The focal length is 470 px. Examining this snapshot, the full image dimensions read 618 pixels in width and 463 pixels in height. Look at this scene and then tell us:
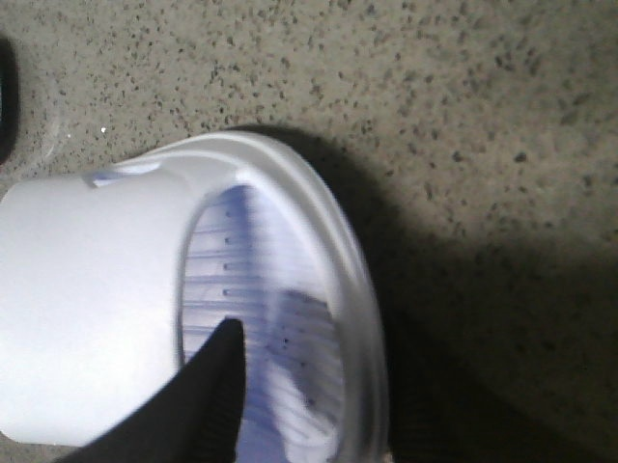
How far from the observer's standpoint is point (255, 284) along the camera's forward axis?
0.13 m

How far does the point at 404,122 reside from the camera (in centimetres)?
12.0

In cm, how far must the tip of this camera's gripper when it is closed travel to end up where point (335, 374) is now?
0.8

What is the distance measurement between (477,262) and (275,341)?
5.7 cm

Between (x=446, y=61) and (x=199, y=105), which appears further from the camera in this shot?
(x=199, y=105)

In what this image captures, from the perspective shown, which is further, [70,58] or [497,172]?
[70,58]

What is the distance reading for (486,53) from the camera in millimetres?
107

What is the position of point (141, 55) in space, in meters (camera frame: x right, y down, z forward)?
(-0.069, -0.067, 0.191)

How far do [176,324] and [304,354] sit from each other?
33 mm

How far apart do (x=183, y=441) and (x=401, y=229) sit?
75 mm

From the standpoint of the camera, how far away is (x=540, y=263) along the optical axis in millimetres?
102

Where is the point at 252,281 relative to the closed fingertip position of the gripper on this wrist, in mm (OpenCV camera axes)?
(-18, -15, 15)

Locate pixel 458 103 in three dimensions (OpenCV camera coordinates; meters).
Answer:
(0.034, -0.028, 0.111)

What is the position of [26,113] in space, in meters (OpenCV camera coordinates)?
(-0.159, -0.060, 0.265)

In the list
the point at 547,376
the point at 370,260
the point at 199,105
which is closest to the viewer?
the point at 547,376

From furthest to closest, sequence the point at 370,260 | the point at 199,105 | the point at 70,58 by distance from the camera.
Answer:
the point at 70,58 > the point at 199,105 > the point at 370,260

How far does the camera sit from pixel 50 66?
0.796ft

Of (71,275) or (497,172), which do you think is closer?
(497,172)

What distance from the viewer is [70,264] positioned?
0.14 m

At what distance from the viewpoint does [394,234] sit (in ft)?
0.40

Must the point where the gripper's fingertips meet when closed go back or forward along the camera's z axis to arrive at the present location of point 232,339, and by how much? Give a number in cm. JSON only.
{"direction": "back", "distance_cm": 1.7}

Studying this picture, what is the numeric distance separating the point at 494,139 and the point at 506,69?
1.5 cm

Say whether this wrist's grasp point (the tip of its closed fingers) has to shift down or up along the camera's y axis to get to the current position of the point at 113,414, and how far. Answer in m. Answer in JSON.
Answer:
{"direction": "down", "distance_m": 0.019}

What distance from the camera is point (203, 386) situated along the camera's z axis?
82 millimetres

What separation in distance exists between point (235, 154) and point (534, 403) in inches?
3.67

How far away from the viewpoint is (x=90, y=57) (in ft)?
0.71
